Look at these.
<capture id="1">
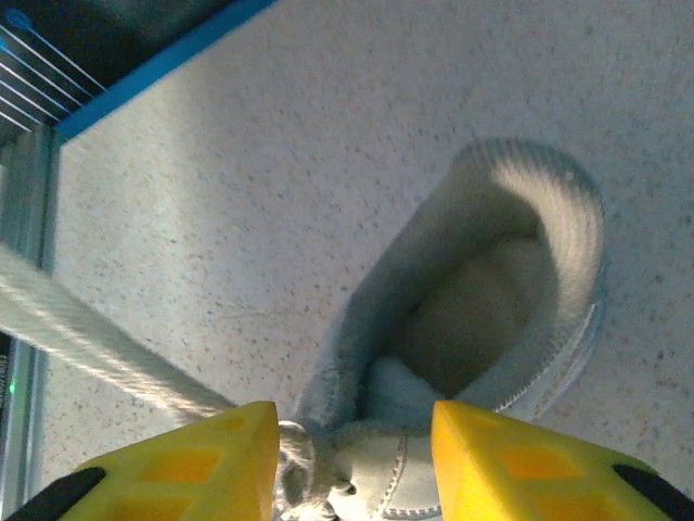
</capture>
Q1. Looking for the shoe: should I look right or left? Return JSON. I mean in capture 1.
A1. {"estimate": "right"}

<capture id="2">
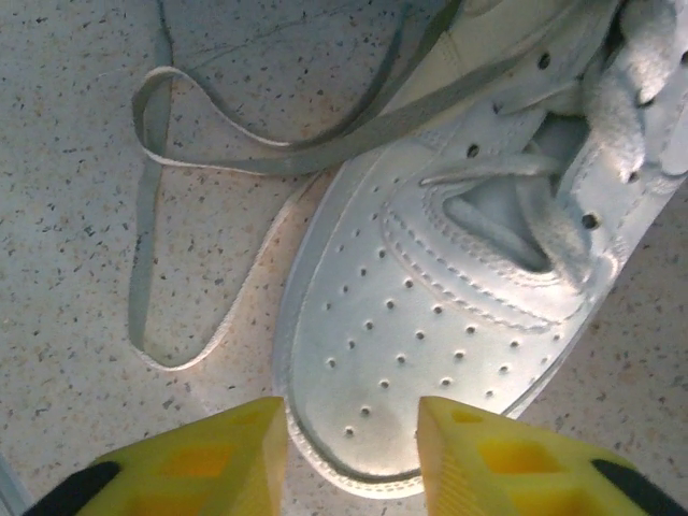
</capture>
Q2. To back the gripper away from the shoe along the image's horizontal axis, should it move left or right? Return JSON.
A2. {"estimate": "left"}

